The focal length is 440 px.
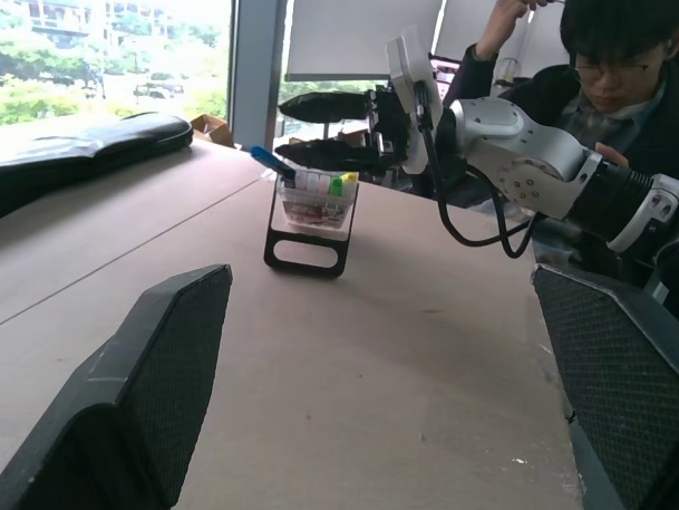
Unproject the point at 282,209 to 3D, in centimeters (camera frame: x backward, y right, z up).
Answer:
(-40.1, -5.2, 4.2)

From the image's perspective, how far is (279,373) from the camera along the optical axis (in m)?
0.294

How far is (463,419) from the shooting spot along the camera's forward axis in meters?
0.279

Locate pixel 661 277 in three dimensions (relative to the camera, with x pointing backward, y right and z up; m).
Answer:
(-0.319, 0.235, -0.016)

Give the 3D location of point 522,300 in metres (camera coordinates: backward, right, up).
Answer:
(-0.401, 0.167, -0.042)

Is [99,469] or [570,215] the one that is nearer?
[99,469]

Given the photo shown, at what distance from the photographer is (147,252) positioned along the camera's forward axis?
39.7cm

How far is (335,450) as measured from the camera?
24.8cm

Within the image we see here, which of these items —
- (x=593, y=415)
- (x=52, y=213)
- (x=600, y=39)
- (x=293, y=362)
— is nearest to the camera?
(x=593, y=415)

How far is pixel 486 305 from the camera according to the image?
0.394 meters

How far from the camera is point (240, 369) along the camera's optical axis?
292 mm

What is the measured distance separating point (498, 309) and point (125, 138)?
1.521ft

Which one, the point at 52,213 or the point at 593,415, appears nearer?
the point at 593,415

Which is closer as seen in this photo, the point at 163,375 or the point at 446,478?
the point at 163,375

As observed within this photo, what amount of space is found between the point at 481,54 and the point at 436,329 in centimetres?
72.1

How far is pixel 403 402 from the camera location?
0.939ft

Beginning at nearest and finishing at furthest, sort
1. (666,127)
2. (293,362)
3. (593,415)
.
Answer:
(593,415) < (293,362) < (666,127)

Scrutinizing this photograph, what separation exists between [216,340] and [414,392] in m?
0.231

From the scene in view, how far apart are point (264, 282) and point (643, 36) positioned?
72.1cm

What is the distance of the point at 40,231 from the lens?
39.5cm

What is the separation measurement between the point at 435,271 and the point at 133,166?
39.9 cm

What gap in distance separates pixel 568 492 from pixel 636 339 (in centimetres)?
22.5

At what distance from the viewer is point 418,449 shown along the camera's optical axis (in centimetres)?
25.5
